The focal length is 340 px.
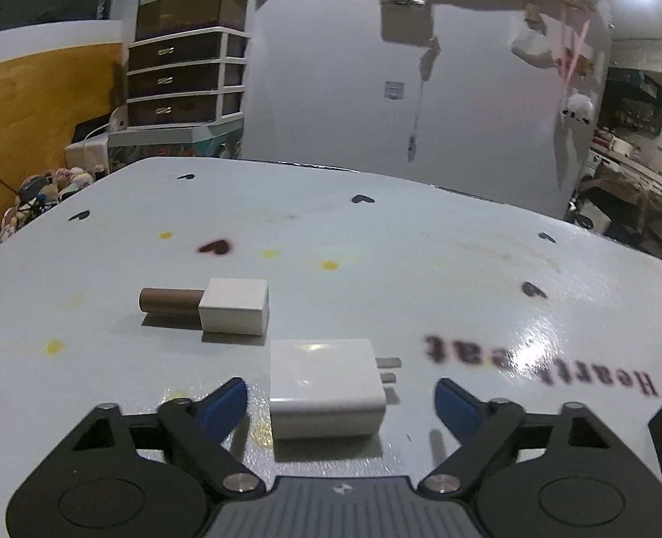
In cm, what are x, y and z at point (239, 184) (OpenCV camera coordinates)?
(-11.8, -11.0, 42.1)

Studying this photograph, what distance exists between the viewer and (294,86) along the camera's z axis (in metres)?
0.955

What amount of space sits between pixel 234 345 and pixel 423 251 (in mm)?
198

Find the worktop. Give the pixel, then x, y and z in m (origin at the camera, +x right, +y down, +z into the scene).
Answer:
(434,267), at (0.090, -0.002, 0.290)

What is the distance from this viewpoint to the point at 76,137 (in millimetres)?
834

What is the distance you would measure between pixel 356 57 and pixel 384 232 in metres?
0.803

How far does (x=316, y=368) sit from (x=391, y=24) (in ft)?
3.332

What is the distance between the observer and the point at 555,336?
8.80 inches

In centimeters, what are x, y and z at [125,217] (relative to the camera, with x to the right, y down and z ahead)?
(-22.9, -6.3, 33.0)

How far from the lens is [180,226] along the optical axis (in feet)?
1.033

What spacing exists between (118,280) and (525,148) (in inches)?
42.62

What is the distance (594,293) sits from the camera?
28.9 centimetres

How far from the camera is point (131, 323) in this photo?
19.6cm

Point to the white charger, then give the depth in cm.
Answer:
(326,388), 13.9 cm

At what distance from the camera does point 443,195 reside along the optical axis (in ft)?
1.528

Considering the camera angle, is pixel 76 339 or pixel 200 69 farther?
pixel 200 69

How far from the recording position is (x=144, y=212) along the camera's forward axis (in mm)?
339

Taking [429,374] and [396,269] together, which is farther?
[396,269]
